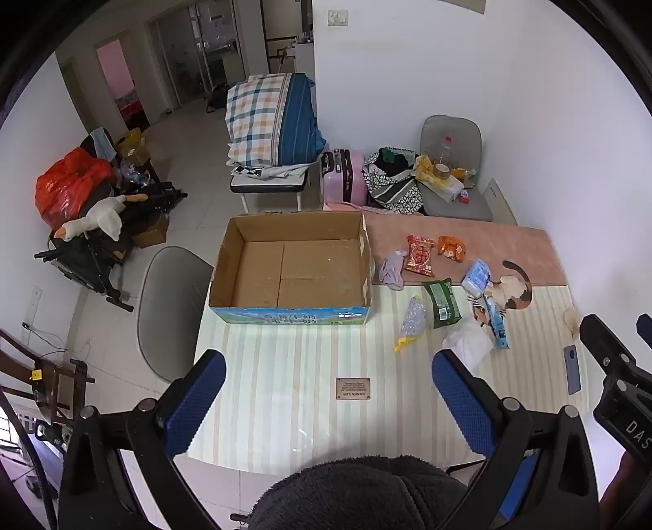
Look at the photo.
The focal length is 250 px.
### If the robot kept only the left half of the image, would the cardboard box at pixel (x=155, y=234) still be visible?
yes

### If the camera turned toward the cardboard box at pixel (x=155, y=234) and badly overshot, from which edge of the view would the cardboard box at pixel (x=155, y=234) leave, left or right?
right

